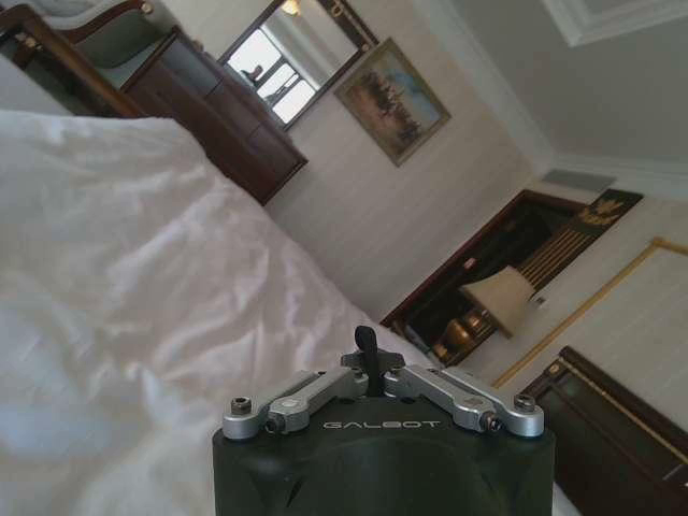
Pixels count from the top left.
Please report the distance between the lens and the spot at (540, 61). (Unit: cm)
approximately 291.4 cm
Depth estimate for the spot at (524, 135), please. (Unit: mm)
approximately 3656 mm
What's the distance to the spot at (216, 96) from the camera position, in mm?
approximately 2762 mm
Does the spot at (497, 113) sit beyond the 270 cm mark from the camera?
yes
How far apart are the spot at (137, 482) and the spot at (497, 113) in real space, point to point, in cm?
approximately 384.5 cm
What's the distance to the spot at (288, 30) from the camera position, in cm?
approximately 311.4 cm
